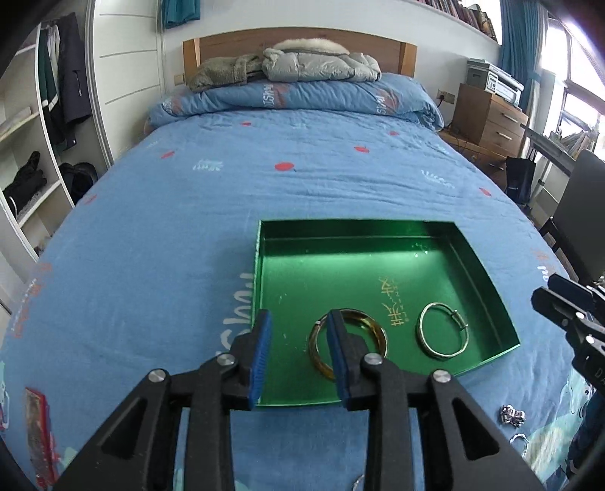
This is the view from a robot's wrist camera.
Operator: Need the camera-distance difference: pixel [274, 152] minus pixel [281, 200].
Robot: around 15.7 centimetres
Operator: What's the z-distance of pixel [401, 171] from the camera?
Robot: around 51.1 centimetres
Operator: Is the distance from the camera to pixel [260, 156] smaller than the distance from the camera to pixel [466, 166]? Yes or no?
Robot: yes
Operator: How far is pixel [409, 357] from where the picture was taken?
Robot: around 19.7 centimetres
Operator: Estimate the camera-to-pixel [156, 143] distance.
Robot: around 67.6 centimetres
